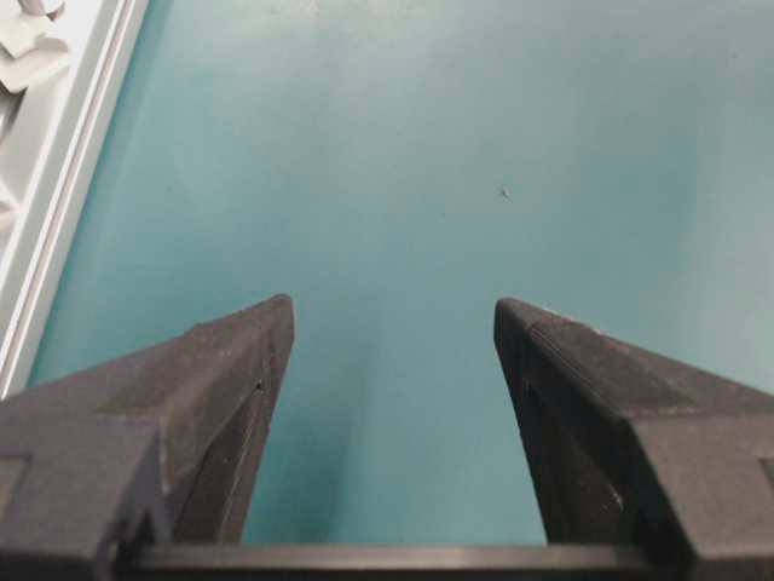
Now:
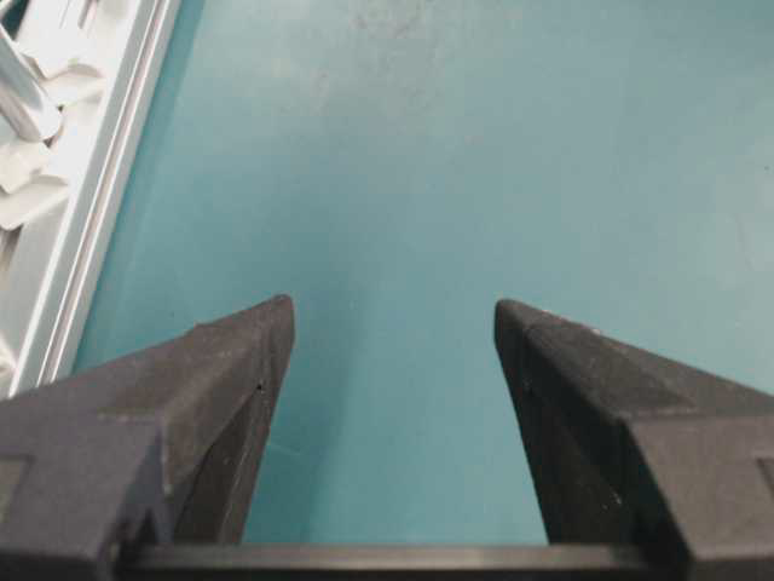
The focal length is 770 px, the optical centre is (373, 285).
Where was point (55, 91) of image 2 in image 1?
out of view
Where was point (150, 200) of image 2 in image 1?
[148, 91]
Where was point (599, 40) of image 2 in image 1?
out of view
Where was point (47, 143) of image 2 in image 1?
[50, 19]
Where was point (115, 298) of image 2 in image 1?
[114, 178]
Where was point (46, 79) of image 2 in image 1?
out of view
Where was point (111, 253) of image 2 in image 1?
[111, 138]
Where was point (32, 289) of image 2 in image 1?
[35, 144]
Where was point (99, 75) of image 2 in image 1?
out of view
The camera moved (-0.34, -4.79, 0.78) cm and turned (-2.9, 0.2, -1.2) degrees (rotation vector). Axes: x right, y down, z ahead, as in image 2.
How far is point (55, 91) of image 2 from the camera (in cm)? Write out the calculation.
In image 1: out of view, so can't triangulate
Estimated depth ≈ 19.3 cm
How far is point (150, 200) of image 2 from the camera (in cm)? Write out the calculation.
In image 1: (148, 91)
Lens distortion: small
Without the rotation = (148, 91) rotated by (2.9, -0.2, 1.2) degrees = (146, 44)
Shift in y = 44 - 200 = -156 px
Pixels from centre = 44 - 285 = -241 px
Depth = (focal length * move down - pixels from centre * move ahead) / shift = (770 * (-4.79) - (-241) * 0.78) / (-156) = (-3688.3 - (-187.98)) / (-156) = -3500.32 / (-156) = 22.4 cm
